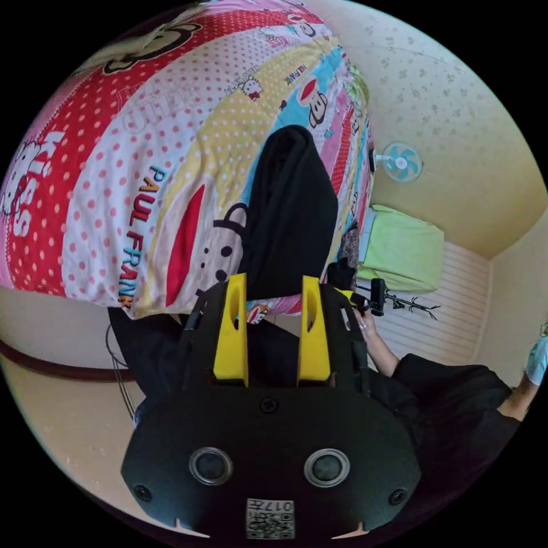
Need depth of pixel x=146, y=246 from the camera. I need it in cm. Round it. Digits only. 18
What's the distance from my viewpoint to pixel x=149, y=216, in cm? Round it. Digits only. 17
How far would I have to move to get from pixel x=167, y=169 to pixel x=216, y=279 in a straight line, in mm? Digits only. 204
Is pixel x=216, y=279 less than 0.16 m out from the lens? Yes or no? no
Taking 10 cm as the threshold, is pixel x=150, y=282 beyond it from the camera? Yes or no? yes
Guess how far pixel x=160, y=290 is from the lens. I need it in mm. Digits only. 210
